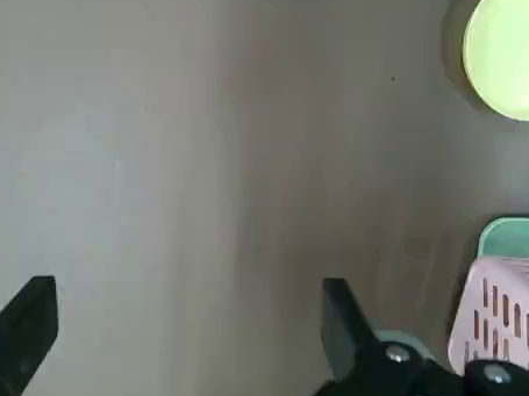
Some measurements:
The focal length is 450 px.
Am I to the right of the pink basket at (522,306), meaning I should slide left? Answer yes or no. No
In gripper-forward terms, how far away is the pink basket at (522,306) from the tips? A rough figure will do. The pink basket at (522,306) is 23cm ahead.
